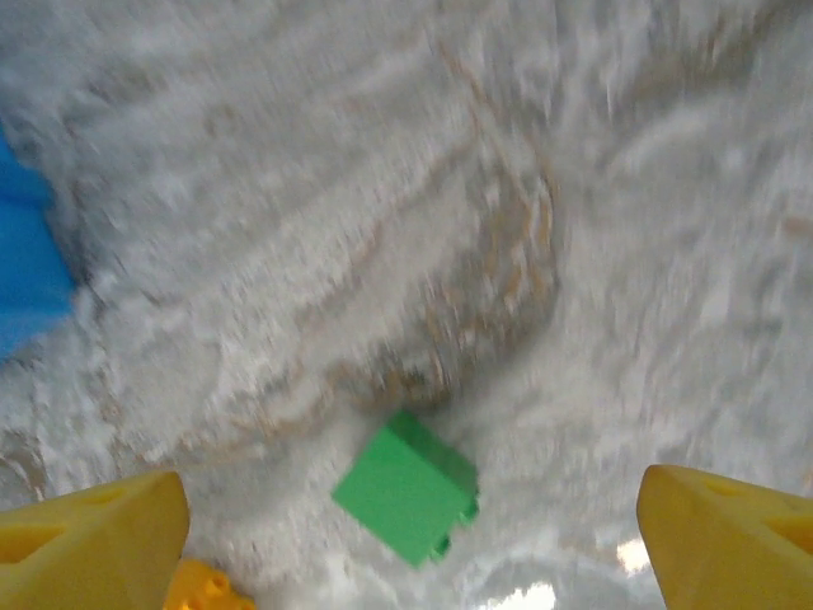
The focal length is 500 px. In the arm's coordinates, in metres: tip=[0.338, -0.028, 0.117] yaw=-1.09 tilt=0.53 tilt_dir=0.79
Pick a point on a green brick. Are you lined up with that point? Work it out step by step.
Green brick: at (407, 484)
Spot straight below the gripper: (459, 412)
Offset right in the image ≈ -0.015 m
Offset up in the image ≈ -0.020 m
Image right, in the arm's axes = (cos(yaw), sin(yaw)) = (cos(-1.09), sin(-1.09)) = (0.462, -0.887)
Image up, in the arm's axes = (-sin(yaw), cos(yaw)) = (0.887, 0.462)
Move = offset right × image right + offset up × image up = -0.015 × (0.462, -0.887) + (-0.020) × (0.887, 0.462) = (-0.025, 0.004) m
New position = tip + move = (0.338, -0.028) + (-0.025, 0.004) = (0.313, -0.024) m
Length of the move = √((-0.025)² + 0.004²) = 0.025 m
Lined up (within 0.02 m)? 0.025 ≥ 0.02, so no
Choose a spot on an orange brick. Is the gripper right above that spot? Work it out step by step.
Orange brick: at (203, 587)
Spot straight below the gripper: (459, 412)
Offset right in the image ≈ -0.102 m
Offset up in the image ≈ -0.068 m
Image right, in the arm's axes = (cos(yaw), sin(yaw)) = (cos(-1.09), sin(-1.09)) = (0.462, -0.887)
Image up, in the arm's axes = (-sin(yaw), cos(yaw)) = (0.887, 0.462)
Move = offset right × image right + offset up × image up = -0.102 × (0.462, -0.887) + (-0.068) × (0.887, 0.462) = (-0.107, 0.059) m
New position = tip + move = (0.338, -0.028) + (-0.107, 0.059) = (0.231, 0.031) m
Length of the move = √((-0.107)² + 0.059²) = 0.122 m
Lined up (within 0.02 m)? 0.122 ≥ 0.02, so no
